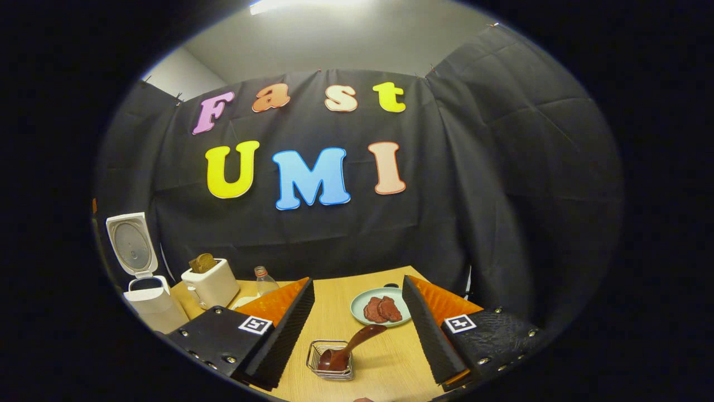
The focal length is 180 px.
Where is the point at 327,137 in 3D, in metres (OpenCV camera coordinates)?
(-0.160, -0.388, 0.855)

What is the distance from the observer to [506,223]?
604mm

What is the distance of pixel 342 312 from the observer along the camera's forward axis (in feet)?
1.487

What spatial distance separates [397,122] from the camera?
35.96 inches

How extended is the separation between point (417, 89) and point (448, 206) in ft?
2.985

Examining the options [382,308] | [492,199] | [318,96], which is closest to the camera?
[382,308]

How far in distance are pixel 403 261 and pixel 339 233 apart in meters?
0.371

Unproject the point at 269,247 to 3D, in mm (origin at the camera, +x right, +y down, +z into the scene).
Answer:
(-441, 245, 787)

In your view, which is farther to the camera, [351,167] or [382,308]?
[351,167]

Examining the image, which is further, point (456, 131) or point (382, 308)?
point (456, 131)

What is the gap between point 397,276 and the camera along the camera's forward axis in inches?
25.96

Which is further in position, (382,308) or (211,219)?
(211,219)

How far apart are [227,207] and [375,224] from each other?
766mm

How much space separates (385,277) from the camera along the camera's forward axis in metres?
0.665

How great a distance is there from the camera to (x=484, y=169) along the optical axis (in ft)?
2.364

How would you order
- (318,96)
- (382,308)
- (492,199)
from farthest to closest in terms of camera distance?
(318,96) > (492,199) > (382,308)

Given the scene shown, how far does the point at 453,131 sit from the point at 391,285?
97.9 centimetres

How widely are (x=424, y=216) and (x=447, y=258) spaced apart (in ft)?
0.945

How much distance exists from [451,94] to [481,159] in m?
0.558

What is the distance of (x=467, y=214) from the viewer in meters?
0.778

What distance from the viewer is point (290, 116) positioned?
2.677 feet

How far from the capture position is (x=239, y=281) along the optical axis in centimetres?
63.5

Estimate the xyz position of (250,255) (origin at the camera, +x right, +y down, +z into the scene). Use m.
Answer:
(-0.549, 0.298, 0.763)
